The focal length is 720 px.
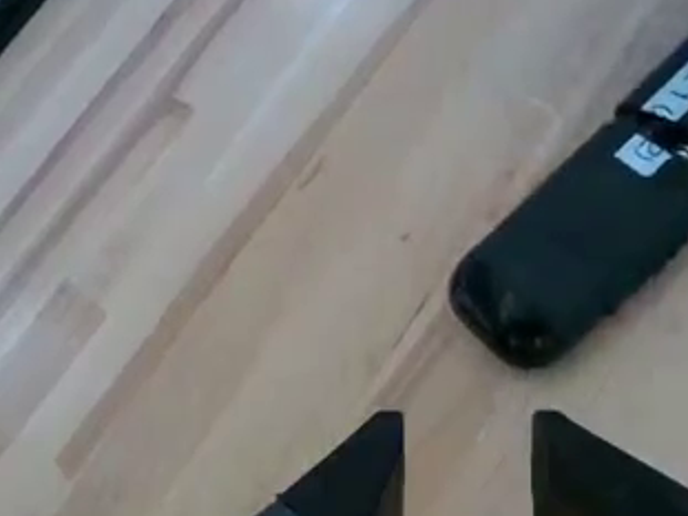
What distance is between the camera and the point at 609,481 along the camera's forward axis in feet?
0.244

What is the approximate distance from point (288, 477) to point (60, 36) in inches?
14.49

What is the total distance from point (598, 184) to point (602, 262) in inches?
0.97

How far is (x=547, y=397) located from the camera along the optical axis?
0.199 meters

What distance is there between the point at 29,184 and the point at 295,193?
18.7 centimetres

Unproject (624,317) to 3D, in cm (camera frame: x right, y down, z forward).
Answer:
(8.0, 1.7, 20.0)

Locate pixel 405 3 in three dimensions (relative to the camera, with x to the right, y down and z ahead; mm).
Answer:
(28, -111, 321)

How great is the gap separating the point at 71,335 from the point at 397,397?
0.544ft

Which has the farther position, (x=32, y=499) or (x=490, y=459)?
(x=32, y=499)

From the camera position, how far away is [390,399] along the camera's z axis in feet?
0.733

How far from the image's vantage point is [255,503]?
0.746ft

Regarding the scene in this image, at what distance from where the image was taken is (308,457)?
227 mm

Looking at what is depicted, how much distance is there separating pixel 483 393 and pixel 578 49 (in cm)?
13.2

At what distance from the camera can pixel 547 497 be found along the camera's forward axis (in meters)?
0.087

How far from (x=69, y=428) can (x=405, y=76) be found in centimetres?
19.7

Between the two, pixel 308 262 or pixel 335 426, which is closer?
pixel 335 426

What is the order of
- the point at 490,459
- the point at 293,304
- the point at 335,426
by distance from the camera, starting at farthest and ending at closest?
the point at 293,304 → the point at 335,426 → the point at 490,459

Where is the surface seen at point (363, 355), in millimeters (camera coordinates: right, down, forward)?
(7, 33, 237)

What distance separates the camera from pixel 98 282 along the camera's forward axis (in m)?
0.328

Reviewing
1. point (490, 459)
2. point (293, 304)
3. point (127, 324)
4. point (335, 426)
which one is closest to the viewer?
point (490, 459)

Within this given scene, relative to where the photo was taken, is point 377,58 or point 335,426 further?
point 377,58

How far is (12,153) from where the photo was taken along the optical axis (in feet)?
1.411

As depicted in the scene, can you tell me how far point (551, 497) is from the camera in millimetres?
85
